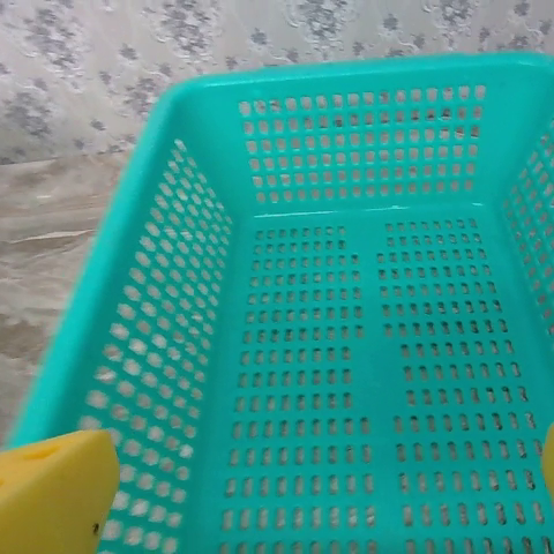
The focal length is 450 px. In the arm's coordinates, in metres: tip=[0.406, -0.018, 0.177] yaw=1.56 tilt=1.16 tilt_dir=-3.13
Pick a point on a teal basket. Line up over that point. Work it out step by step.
Teal basket: pixel (365, 271)
Where the gripper would land: below the picture
Error right in the picture ≈ 0.018 m
Error up in the picture ≈ 0.176 m
Picture right, in the arm's axes = (cos(yaw), sin(yaw)) = (cos(1.56), sin(1.56)) = (0.011, 1.000)
Picture up, in the arm's axes = (-sin(yaw), cos(yaw)) = (-1.000, 0.011)
Move = error right · picture right + error up · picture up = 0.018 · (0.011, 1.000) + 0.176 · (-1.000, 0.011) = (-0.176, 0.020) m
Target = tip + move = (0.406, -0.018) + (-0.176, 0.020) = (0.230, 0.002) m
Distance to move = √((-0.176)² + 0.020²) = 0.177 m
Lined up to begin with (within 0.02 m)? 0.177 ≥ 0.02, so no
